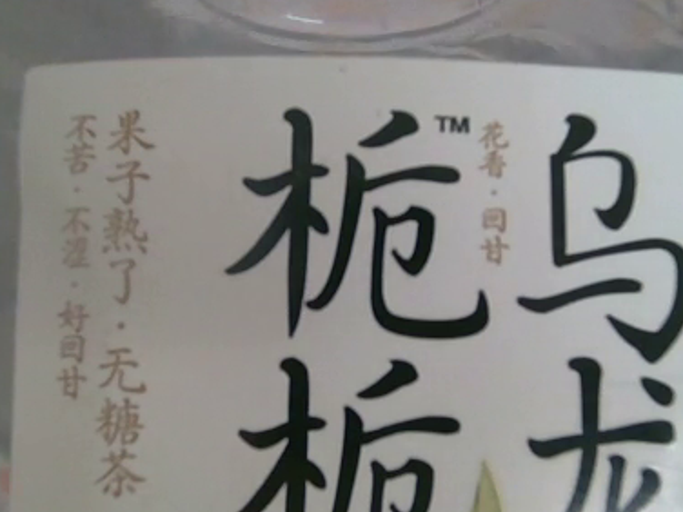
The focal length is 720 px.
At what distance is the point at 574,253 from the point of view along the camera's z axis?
0.06m

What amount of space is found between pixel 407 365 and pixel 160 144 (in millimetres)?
26

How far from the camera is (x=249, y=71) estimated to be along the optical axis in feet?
0.19

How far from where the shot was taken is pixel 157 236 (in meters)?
0.06

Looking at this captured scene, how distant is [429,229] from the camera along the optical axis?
5.7 cm

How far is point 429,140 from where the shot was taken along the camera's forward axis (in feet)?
0.19

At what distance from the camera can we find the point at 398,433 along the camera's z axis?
5.4 cm

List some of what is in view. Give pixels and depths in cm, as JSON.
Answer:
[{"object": "white-labelled bottle", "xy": [360, 387], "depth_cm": 5.5}]

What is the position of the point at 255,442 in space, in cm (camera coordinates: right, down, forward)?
(-0.7, 1.4, 5.4)

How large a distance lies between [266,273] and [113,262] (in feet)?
0.04

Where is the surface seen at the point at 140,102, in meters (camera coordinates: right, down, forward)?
(-0.016, -0.012, 0.058)

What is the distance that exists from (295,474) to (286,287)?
0.047 feet

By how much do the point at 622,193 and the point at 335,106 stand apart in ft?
0.08

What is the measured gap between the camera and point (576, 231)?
0.06m

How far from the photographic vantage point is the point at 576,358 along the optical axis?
5.6cm
